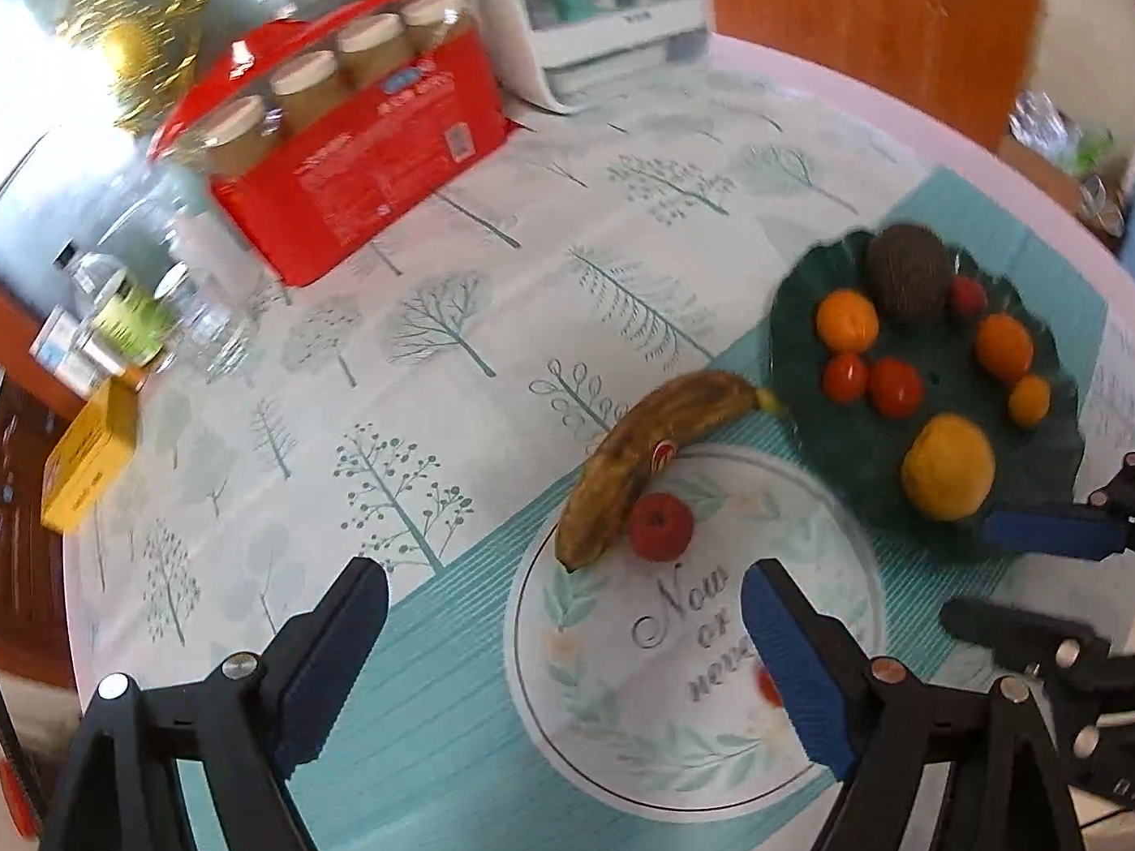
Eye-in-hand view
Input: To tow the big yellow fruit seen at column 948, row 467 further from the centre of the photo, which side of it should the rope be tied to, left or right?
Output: Right.
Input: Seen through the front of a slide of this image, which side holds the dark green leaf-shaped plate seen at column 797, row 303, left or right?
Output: Right.
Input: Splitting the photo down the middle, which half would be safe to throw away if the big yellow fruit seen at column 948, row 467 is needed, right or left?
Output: Left.
